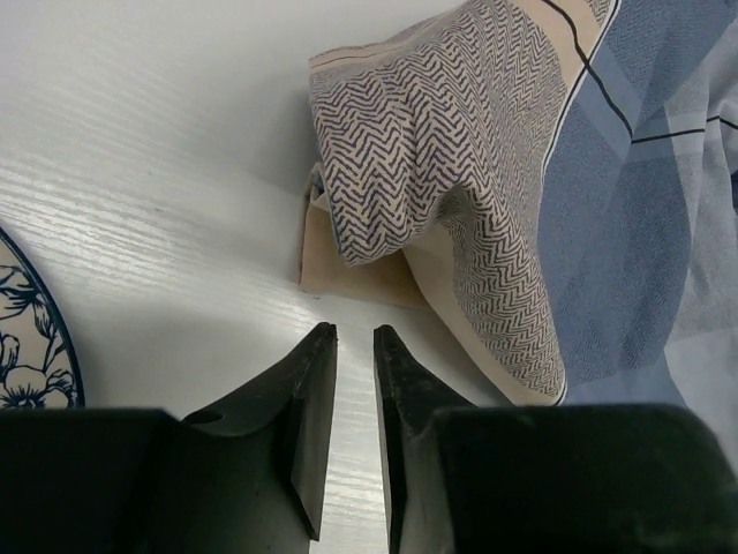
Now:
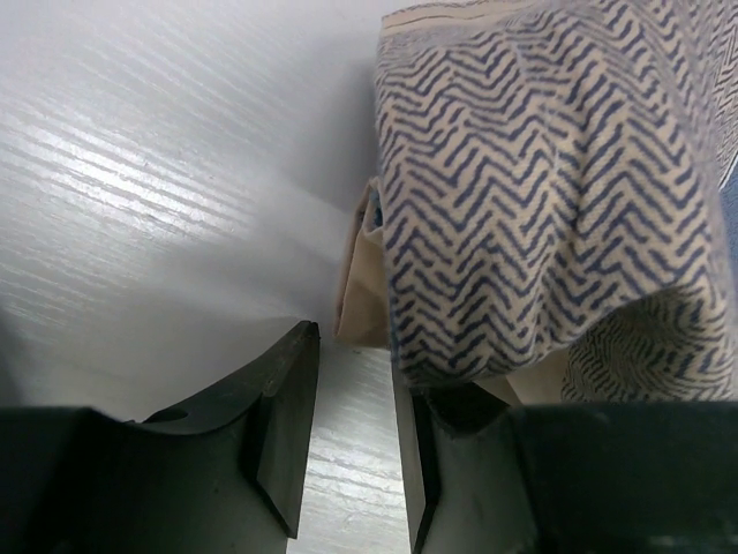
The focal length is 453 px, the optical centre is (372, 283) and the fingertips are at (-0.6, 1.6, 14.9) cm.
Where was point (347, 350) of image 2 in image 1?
[308, 297]
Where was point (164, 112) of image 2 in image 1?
[157, 134]
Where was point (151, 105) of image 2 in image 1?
[147, 130]
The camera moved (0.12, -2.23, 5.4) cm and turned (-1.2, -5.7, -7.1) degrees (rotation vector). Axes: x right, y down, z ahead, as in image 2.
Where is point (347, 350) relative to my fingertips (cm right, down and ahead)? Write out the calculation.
Match in image 1: (308, 297)
Lens distortion: small
Corrected for the turn = (308, 297) rotated by (1.2, 5.7, 7.1) degrees = (353, 282)
Shift in y = 282 - 350 = -68 px
Pixels from centre = 282 - 283 = -1 px
Depth = (focal length * move down - pixels from centre * move ahead) / shift = (453 * (-2.23) - (-1) * 5.4) / (-68) = (-1010.19 - (-5.4)) / (-68) = -1004.79 / (-68) = 14.8 cm
Right of the camera = (x - centre x) * depth / focal length = (347 - 372) * 14.8 / 453 = -0.8 cm
Down from the camera = (y - centre y) * depth / focal length = (350 - 283) * 14.8 / 453 = 2.2 cm
Offset = (right, down, depth) - fingertips = (-0.8, 2.2, 14.8) - (-0.6, 1.6, 14.9) = (-0.2, 0.6, -0.1) cm
Between the fingers? yes
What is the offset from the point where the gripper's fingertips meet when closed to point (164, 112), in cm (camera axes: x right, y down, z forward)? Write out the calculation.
Match in image 1: (157, 134)
Lens distortion: small
Corrected for the turn = (157, 134) rotated by (1.2, 5.7, 7.1) degrees = (228, 107)
Shift in x = 228 - 164 = 64 px
Pixels from centre = 228 - 372 = -144 px
Depth = (focal length * move right - pixels from centre * move ahead) / shift = (453 * 0.12 - (-144) * 5.4) / 64 = (54.36 - (-777.6)) / 64 = 831.96 / 64 = 13.0 cm
Right of the camera = (x - centre x) * depth / focal length = (164 - 372) * 13.0 / 453 = -6.0 cm
Down from the camera = (y - centre y) * depth / focal length = (112 - 283) * 13.0 / 453 = -4.9 cm
Offset = (right, down, depth) - fingertips = (-6.0, -4.9, 13.0) - (-0.6, 1.6, 14.9) = (-5.4, -6.5, -1.9) cm
Between the fingers? no
